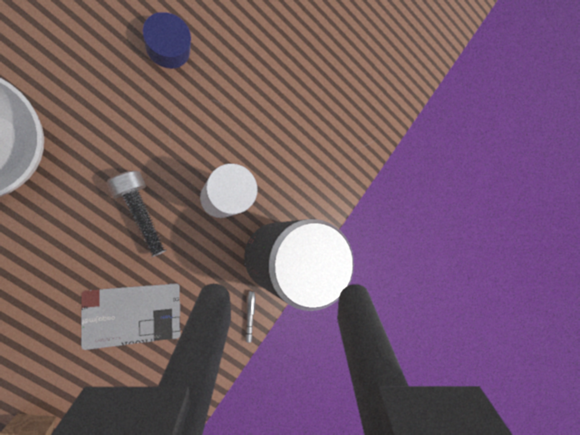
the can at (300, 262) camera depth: 26.4 centimetres.
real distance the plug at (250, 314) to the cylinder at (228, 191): 14.3 centimetres.
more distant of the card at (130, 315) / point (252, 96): Point (252, 96).
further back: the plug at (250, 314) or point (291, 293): The plug at (250, 314).
